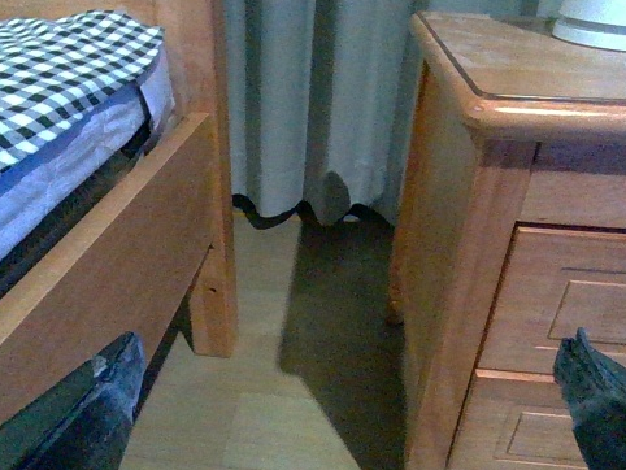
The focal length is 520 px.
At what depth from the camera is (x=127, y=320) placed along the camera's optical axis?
40.7 centimetres

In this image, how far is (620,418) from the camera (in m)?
0.08

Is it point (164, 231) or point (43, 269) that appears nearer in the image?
point (43, 269)

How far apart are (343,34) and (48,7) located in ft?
1.58

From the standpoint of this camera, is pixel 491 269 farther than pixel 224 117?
No

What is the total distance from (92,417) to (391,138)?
0.97 m

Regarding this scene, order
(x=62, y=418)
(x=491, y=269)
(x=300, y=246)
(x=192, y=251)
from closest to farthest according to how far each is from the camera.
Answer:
(x=62, y=418)
(x=491, y=269)
(x=192, y=251)
(x=300, y=246)

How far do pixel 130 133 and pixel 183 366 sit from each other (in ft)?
1.40

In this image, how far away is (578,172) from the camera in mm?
358

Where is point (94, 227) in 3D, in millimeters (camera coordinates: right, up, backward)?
(-153, 5, -359)

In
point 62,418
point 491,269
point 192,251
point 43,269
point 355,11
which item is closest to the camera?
point 62,418

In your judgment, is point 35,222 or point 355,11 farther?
point 355,11

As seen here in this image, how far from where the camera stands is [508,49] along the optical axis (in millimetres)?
485

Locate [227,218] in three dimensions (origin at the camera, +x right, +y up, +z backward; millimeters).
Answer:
(-111, 21, -674)

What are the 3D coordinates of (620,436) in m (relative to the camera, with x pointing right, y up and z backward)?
(0.050, -0.033, -0.084)

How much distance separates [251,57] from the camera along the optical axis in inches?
36.36

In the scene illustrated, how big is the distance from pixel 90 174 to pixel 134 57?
12.7 cm

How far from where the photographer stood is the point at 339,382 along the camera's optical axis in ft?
2.49

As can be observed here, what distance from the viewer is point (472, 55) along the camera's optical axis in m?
0.45

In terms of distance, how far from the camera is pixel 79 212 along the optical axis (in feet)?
1.25

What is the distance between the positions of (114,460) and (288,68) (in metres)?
0.89

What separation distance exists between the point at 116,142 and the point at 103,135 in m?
0.02

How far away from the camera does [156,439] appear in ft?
2.16
